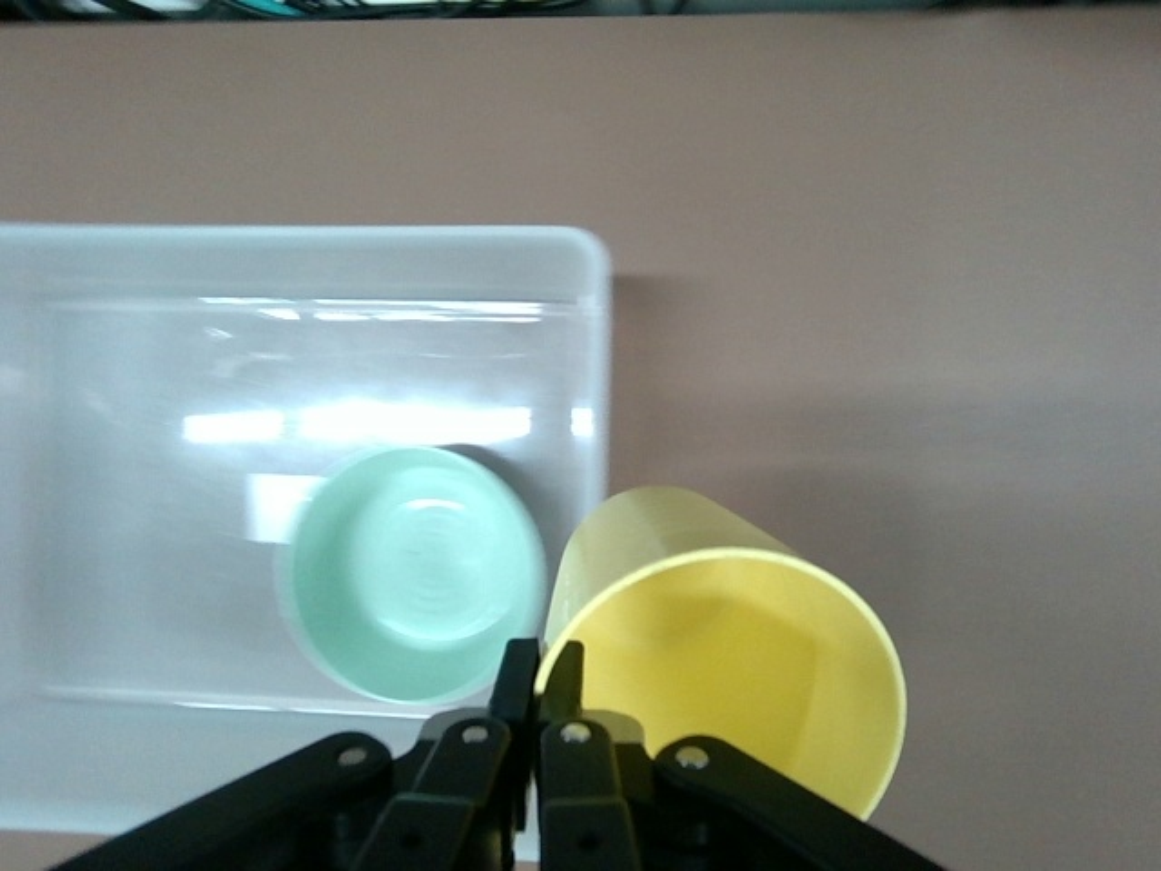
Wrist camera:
the mint-green bowl located at 412,579 est. width: 125 millimetres
camera range to the mint-green bowl located at 412,579: 363 millimetres
range to the yellow cup located at 712,630: 213 millimetres
